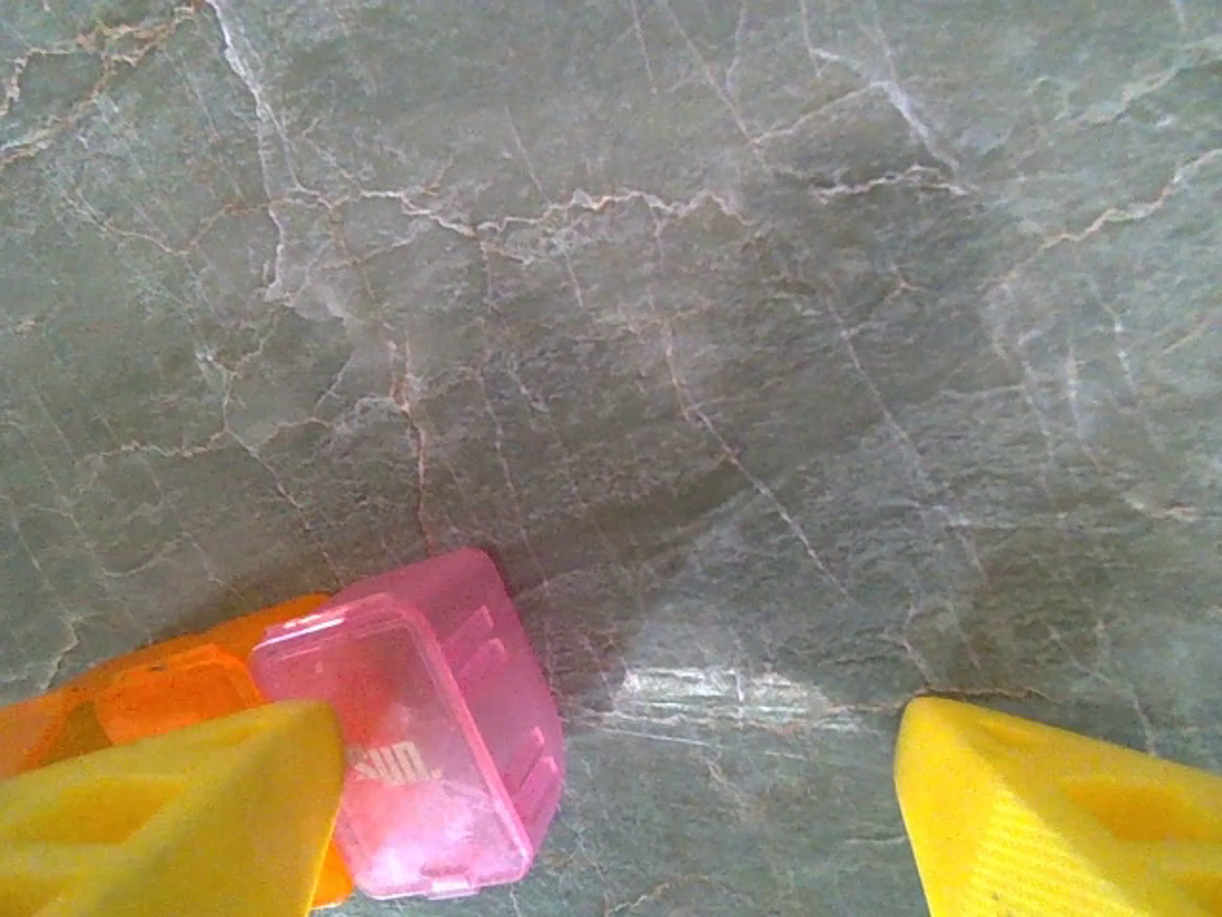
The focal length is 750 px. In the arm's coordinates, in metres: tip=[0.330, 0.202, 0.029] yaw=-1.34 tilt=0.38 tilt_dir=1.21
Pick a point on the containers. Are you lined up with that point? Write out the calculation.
Containers: pixel (430, 734)
Where the gripper would land: (649, 681)
Offset right in the picture: about -0.021 m
Offset up in the picture: about 0.003 m
Picture right, in the arm's axes = (cos(yaw), sin(yaw)) = (cos(-1.34), sin(-1.34)) = (0.229, -0.973)
Picture up, in the arm's axes = (-sin(yaw), cos(yaw)) = (0.973, 0.229)
Move = offset right * picture right + offset up * picture up = -0.021 * (0.229, -0.973) + 0.003 * (0.973, 0.229) = (-0.002, 0.021) m
New position = tip + move = (0.330, 0.202) + (-0.002, 0.021) = (0.328, 0.223) m
Length of the move = sqrt((-0.002)^2 + 0.021^2) = 0.021 m
Lined up (within 0.02 m)? 0.021 >= 0.02, so no
